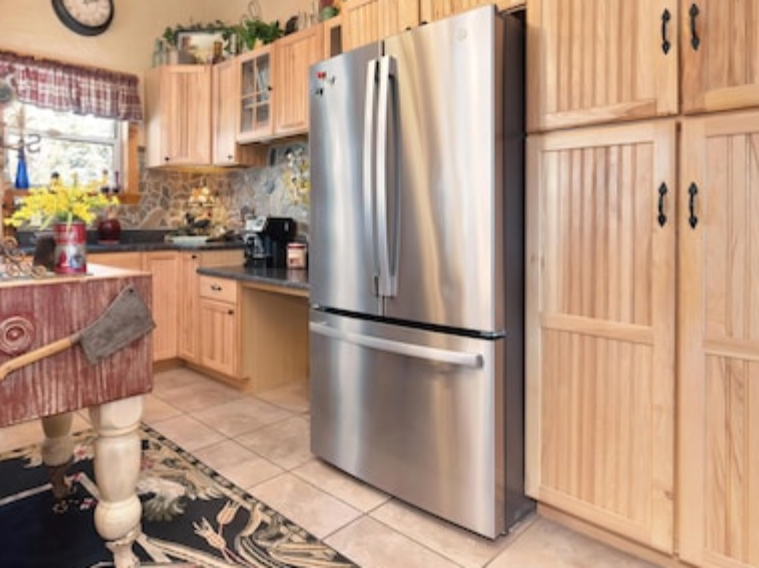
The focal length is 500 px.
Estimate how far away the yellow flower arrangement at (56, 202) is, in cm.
152.9
